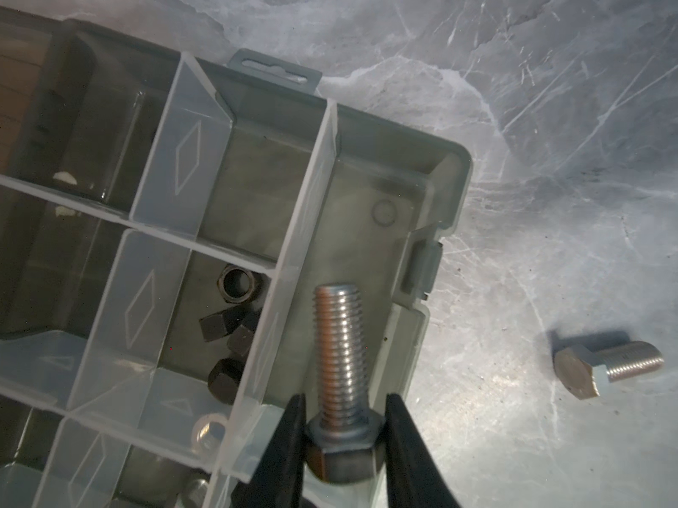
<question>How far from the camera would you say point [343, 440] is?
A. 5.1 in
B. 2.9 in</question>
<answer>B.</answer>
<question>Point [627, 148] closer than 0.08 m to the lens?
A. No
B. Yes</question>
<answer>A.</answer>
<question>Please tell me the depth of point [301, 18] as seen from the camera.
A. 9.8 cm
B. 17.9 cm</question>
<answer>B.</answer>
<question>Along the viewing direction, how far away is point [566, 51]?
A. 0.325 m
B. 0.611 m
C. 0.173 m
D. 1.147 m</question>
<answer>C.</answer>
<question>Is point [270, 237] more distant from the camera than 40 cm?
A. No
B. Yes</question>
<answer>A.</answer>
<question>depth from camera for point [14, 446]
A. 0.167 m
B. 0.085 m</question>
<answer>A.</answer>
